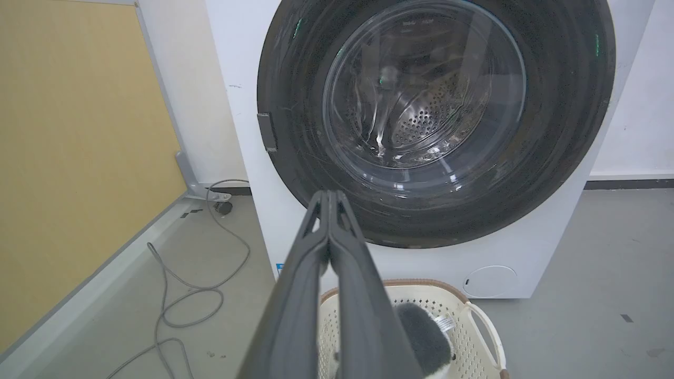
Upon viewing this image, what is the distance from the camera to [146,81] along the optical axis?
0.898 m

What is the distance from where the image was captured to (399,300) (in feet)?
1.713

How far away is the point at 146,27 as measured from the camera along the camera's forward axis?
886 millimetres

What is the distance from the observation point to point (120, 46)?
2.621 ft

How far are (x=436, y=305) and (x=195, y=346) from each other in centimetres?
55.9

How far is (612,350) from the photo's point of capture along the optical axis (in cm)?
49.1

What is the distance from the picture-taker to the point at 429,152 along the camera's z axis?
47.8 centimetres

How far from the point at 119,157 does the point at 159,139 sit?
0.177 m

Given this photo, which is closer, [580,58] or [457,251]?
[580,58]

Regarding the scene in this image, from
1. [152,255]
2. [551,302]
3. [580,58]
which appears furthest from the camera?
[152,255]

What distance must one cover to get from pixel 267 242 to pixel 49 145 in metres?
0.617

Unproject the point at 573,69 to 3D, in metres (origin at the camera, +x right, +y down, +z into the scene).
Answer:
(0.316, -0.150, 0.322)

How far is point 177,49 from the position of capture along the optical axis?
915 millimetres

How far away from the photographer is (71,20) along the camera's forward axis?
653 millimetres

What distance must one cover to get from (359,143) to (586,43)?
33.8 cm

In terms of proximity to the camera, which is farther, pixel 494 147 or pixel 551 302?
pixel 551 302

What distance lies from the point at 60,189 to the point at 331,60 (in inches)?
31.01

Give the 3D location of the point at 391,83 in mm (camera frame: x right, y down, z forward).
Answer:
(95, -163, 423)

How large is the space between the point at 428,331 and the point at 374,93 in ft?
1.414

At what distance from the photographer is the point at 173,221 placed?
1.055 m

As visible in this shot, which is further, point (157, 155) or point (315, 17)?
point (157, 155)

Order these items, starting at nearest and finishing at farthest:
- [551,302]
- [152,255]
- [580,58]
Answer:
1. [580,58]
2. [551,302]
3. [152,255]

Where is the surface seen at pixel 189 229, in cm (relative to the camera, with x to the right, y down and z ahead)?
(-56.3, 18.5, 100.3)
